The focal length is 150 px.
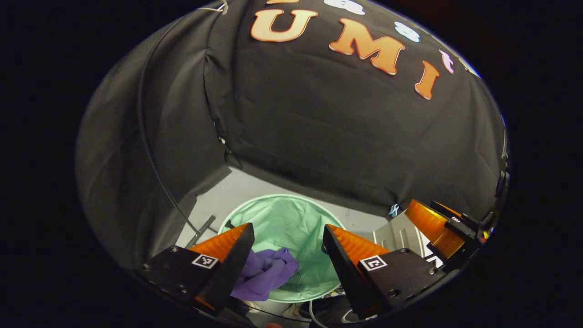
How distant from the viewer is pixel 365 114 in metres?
0.632

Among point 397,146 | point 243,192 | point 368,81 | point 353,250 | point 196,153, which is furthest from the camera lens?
point 243,192

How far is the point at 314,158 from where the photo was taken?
0.877 meters

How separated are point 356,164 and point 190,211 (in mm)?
1077

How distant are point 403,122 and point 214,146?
115.9 centimetres

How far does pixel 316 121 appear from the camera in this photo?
28.51 inches

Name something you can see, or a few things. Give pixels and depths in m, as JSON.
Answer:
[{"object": "black cloth wall", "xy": [346, 136], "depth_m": 0.734}]

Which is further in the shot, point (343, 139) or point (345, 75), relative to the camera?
point (343, 139)

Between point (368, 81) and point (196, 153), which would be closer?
point (368, 81)

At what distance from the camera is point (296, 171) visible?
0.975 metres

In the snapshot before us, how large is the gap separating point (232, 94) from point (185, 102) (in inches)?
11.36

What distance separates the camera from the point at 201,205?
77.5cm

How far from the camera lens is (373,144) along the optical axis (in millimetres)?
700

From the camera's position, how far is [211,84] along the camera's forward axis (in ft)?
1.974

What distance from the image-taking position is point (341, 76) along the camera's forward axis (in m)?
0.539

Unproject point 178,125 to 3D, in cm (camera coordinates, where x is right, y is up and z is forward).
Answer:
(-61.6, 25.1, 59.1)

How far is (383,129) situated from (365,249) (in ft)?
2.474

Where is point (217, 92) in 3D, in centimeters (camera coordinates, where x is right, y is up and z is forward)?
(-42.8, 48.6, 66.0)
